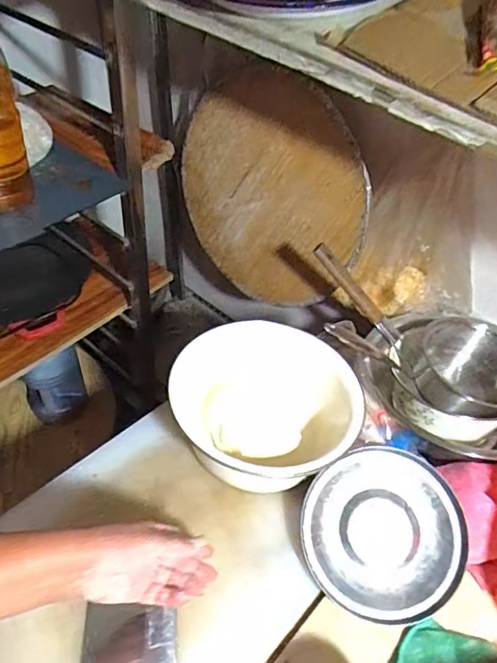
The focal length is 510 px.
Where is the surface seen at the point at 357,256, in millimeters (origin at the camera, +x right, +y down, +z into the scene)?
(192, -132, 898)

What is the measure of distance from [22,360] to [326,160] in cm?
68.8

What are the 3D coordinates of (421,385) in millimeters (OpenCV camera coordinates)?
(280, 87, 822)

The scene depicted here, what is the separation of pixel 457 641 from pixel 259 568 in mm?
247

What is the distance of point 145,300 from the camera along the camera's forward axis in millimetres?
1243

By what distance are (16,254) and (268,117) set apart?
612mm

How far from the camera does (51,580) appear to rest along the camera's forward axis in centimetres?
43.4

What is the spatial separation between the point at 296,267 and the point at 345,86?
445mm

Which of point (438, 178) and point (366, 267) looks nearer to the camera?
point (438, 178)

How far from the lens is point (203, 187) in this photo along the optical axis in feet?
3.534

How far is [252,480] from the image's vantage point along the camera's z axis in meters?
0.706

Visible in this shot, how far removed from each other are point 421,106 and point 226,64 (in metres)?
0.550

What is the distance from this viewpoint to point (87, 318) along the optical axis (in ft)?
3.636

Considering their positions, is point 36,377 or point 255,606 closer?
point 255,606

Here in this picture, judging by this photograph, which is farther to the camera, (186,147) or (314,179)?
(186,147)

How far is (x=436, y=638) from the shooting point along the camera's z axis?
60.5cm

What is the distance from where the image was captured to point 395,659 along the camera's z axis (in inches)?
22.79

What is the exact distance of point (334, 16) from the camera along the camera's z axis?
58.3 cm

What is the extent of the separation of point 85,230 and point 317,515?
86.7cm

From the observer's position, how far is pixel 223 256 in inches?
43.69

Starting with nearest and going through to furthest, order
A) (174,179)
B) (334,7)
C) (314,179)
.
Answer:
(334,7) → (314,179) → (174,179)

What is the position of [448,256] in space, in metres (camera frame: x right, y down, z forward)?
(0.344, -0.129, 0.875)

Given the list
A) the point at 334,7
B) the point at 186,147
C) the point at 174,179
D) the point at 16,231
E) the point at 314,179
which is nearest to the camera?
the point at 334,7
